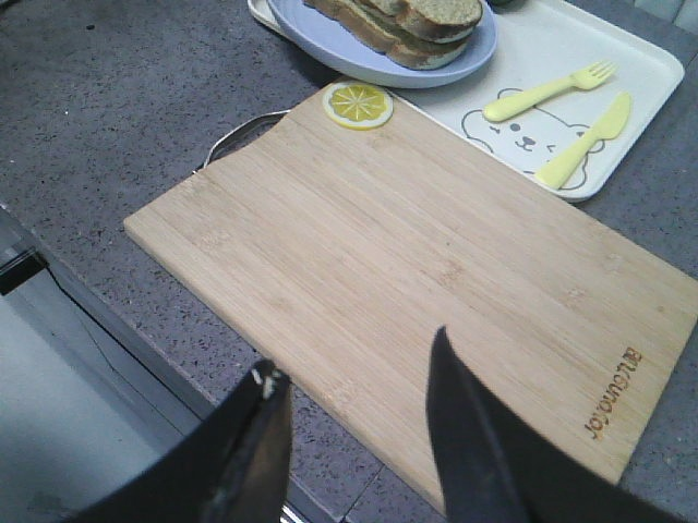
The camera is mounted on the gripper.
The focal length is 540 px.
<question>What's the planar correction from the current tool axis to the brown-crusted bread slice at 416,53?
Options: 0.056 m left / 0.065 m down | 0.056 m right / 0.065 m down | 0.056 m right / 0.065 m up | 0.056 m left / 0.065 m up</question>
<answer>0.056 m right / 0.065 m up</answer>
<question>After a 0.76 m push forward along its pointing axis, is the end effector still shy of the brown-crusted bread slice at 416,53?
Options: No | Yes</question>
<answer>No</answer>
